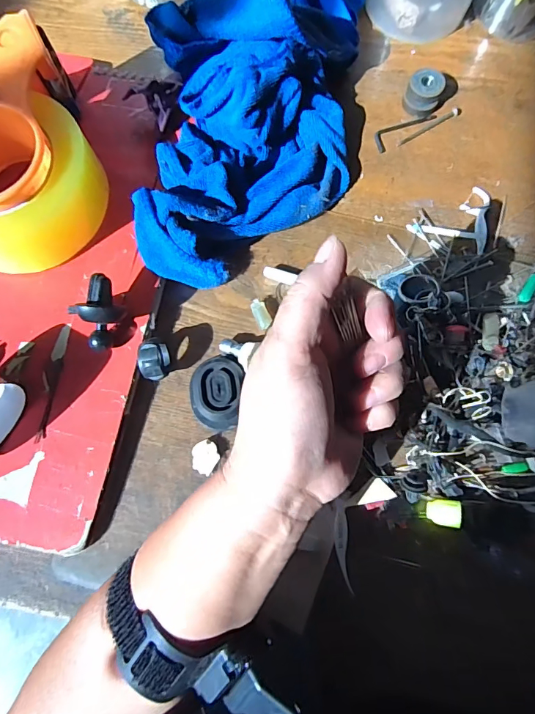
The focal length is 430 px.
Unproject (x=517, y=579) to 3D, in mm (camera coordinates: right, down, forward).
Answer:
(157, 140, 268)

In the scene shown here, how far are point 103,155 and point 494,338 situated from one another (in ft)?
1.086

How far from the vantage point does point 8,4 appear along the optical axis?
400 millimetres

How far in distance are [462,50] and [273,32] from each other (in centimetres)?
19.9

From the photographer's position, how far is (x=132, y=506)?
0.286 metres

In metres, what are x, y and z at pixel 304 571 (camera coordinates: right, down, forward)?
(0.024, 0.137, 0.273)

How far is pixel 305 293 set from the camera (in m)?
0.175

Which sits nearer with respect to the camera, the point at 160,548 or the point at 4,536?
the point at 160,548

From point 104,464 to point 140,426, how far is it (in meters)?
0.034

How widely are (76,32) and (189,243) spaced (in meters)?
0.272

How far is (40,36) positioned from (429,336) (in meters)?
0.349

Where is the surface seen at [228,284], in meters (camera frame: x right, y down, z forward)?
(-0.030, -0.056, 0.330)

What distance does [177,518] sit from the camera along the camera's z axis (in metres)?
0.201

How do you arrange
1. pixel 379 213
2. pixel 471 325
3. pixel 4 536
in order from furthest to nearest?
pixel 379 213, pixel 471 325, pixel 4 536

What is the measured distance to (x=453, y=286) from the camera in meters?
0.323

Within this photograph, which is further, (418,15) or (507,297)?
(418,15)

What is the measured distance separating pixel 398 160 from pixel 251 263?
0.155 meters

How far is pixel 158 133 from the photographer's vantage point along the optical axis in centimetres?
34.3

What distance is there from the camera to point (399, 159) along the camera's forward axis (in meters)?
0.358

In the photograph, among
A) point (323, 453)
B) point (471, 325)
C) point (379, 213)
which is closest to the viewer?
point (323, 453)

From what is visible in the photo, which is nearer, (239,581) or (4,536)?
(239,581)

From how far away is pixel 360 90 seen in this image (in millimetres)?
379

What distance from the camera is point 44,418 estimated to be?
289mm
